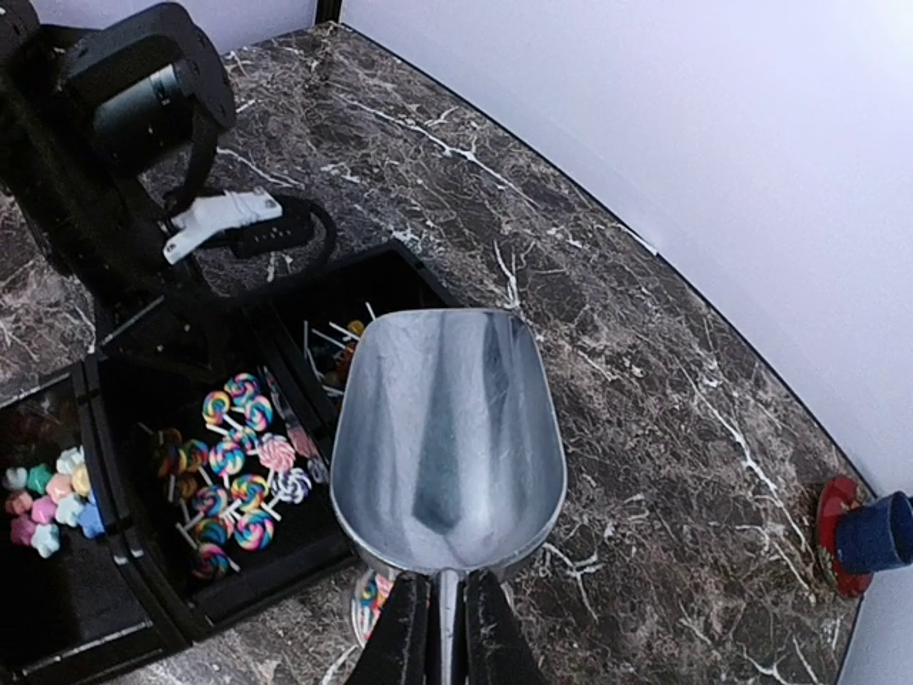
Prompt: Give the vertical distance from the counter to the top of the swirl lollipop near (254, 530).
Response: 34 mm

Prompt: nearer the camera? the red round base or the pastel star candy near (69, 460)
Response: The pastel star candy

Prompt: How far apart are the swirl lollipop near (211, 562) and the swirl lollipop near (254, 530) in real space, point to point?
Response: 36 mm

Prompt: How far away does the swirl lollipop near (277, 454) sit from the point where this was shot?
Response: 302 mm

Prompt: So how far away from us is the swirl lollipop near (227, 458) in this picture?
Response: 296 mm

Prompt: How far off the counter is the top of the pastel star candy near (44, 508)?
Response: 24 mm

